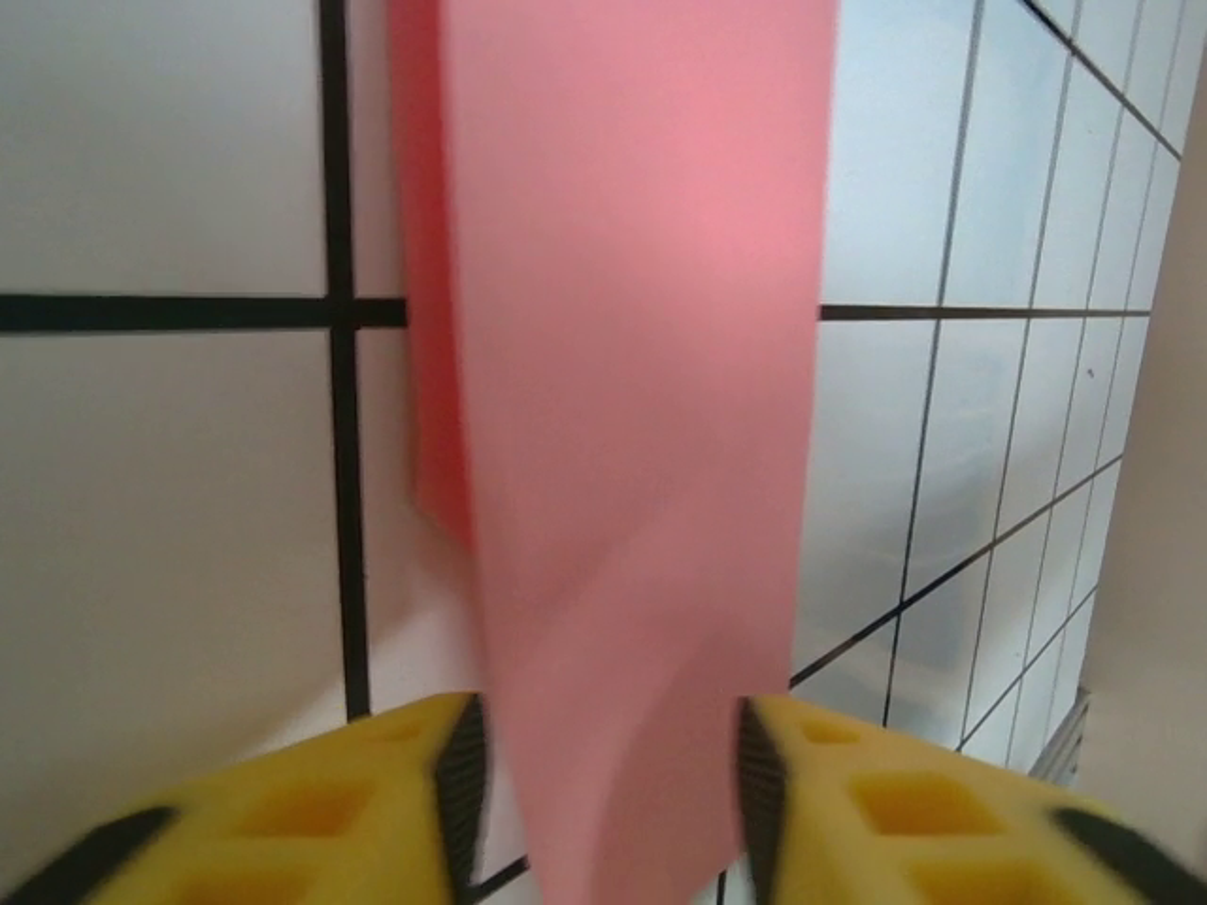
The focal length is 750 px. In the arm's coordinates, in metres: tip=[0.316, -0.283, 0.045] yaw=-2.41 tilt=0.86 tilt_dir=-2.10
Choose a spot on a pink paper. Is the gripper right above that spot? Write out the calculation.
Pink paper: at (634, 142)
Spot straight below the gripper: (452, 645)
Error right in the image ≈ 0.036 m
Error up in the image ≈ 0.077 m
Image right, in the arm's axes = (cos(yaw), sin(yaw)) = (cos(-2.41), sin(-2.41)) = (-0.744, -0.668)
Image up, in the arm's axes = (-sin(yaw), cos(yaw)) = (0.668, -0.744)
Move = error right · image right + error up · image up = 0.036 · (-0.744, -0.668) + 0.077 · (0.668, -0.744) = (0.025, -0.081) m
Goal = tip + move = (0.316, -0.283) + (0.025, -0.081) = (0.341, -0.364) m
Distance to move = √(0.025² + (-0.081)²) = 0.085 m
Lined up (within 0.02 m)? 0.085 ≥ 0.02, so no
